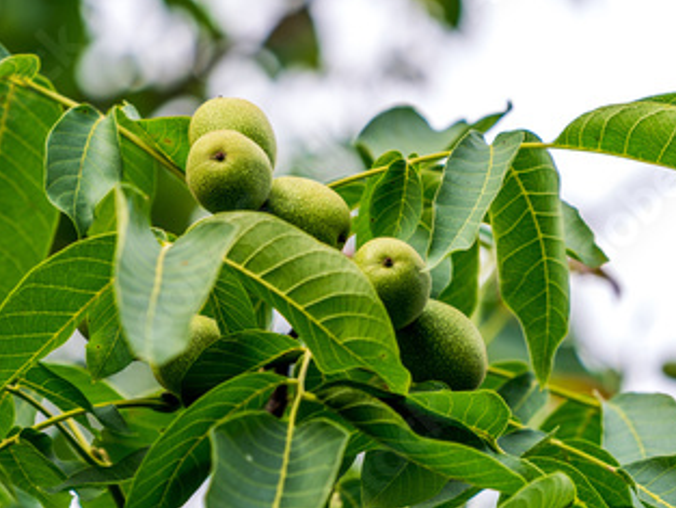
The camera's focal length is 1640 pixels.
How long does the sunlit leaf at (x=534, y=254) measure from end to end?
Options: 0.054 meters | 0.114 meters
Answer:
0.114 meters
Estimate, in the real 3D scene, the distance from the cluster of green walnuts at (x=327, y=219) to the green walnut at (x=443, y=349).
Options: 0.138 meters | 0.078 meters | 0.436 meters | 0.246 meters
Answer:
0.078 meters
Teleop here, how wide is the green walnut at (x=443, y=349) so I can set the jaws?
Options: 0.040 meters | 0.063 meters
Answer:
0.040 meters
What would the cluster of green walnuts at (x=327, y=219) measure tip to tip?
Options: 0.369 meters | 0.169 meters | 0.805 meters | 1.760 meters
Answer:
0.169 meters
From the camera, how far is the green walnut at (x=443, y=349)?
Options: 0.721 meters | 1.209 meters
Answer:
0.721 meters
